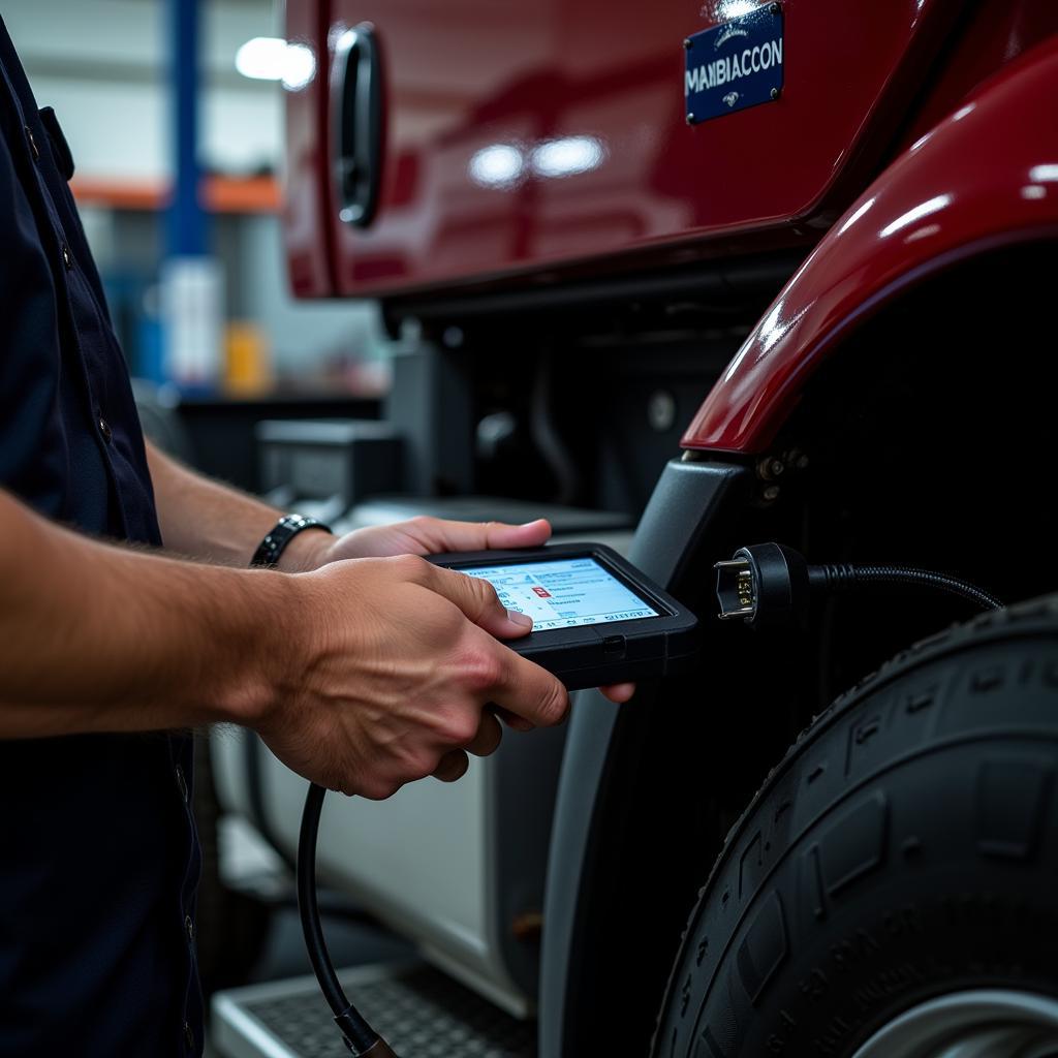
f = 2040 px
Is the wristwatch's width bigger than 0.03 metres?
No.
